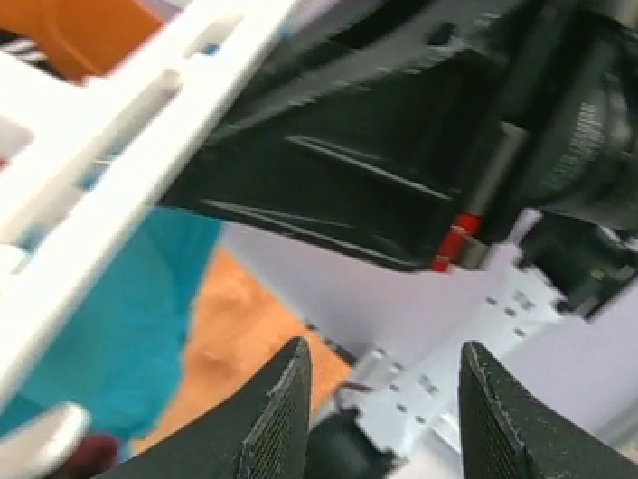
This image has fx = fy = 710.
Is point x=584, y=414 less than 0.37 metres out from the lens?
No

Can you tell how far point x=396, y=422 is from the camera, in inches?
22.6 inches

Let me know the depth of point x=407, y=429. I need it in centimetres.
57.1 centimetres

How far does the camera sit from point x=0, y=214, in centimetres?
10.7 centimetres

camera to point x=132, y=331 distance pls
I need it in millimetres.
377 millimetres

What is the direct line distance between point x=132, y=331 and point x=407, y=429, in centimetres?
27.9 centimetres

